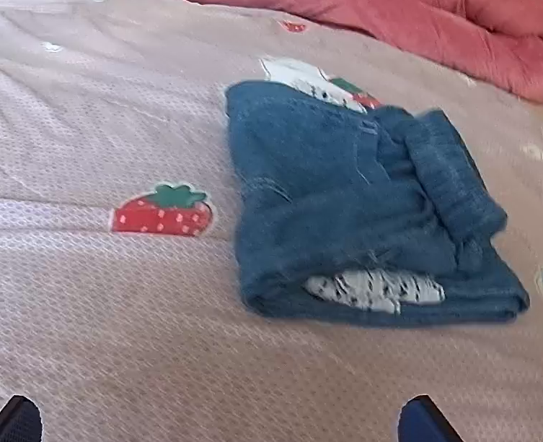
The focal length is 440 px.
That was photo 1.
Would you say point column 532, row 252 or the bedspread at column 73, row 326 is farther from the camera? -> point column 532, row 252
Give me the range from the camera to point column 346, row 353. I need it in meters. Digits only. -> 0.211
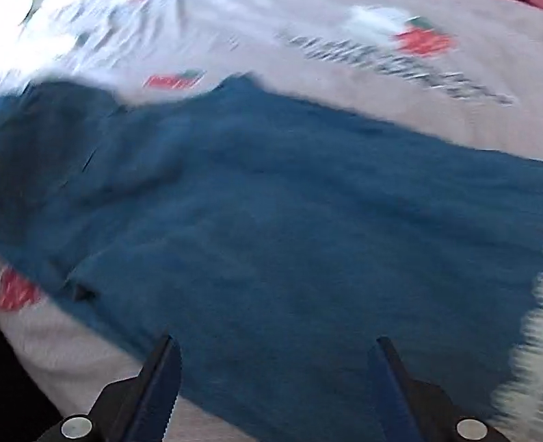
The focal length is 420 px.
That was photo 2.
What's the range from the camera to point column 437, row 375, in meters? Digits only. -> 0.149
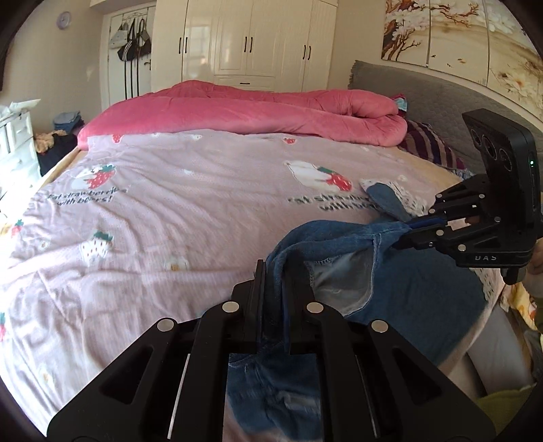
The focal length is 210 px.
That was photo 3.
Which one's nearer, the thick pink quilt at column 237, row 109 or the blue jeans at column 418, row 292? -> blue jeans
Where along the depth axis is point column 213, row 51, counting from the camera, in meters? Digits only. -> 1.858
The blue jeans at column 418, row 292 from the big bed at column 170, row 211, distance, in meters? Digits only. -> 0.372
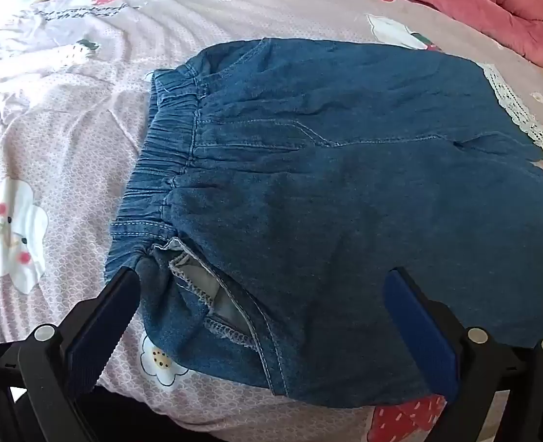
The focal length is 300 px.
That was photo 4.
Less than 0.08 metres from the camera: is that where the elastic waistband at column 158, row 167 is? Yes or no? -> no
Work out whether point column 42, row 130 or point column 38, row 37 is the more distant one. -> point column 38, row 37
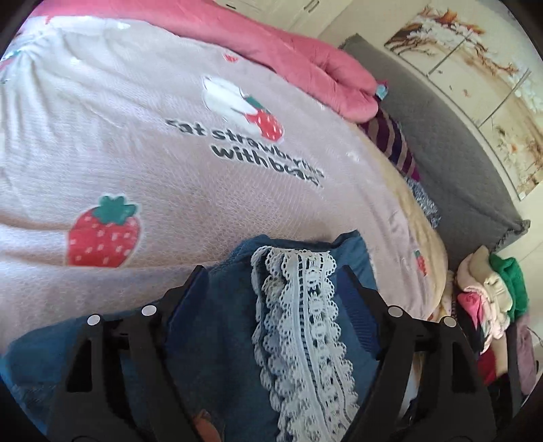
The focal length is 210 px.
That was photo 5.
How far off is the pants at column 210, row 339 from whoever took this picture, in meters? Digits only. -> 0.107
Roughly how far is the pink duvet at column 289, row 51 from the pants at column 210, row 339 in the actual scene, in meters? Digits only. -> 0.681
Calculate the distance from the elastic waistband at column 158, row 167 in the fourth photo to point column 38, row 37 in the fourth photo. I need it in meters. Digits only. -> 0.380
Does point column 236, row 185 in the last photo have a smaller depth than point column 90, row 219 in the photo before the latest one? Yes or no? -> no
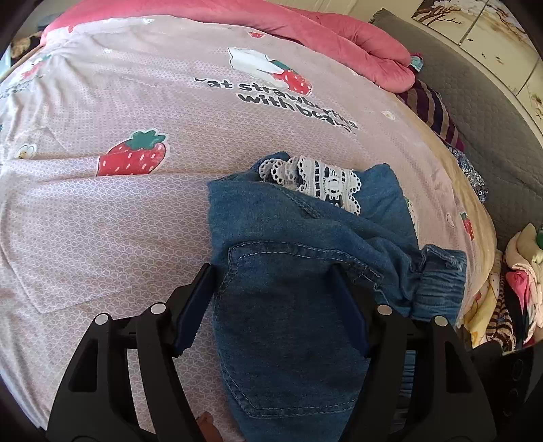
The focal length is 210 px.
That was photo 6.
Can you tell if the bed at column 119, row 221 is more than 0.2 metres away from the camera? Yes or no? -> no
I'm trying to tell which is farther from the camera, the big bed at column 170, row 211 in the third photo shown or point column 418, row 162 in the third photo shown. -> point column 418, row 162 in the third photo shown
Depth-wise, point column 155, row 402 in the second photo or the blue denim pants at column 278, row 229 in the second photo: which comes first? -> point column 155, row 402 in the second photo
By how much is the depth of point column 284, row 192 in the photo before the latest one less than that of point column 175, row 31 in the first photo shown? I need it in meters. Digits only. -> 0.278
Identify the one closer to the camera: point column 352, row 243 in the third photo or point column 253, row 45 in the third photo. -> point column 352, row 243 in the third photo
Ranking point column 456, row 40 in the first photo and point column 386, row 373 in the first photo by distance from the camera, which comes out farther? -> point column 456, row 40 in the first photo
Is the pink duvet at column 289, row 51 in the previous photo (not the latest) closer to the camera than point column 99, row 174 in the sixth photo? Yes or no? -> no
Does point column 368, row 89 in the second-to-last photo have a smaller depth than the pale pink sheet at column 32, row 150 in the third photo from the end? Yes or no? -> no
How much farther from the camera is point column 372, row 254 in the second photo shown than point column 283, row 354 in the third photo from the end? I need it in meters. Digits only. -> 0.077
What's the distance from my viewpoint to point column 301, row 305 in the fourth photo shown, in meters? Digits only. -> 0.133
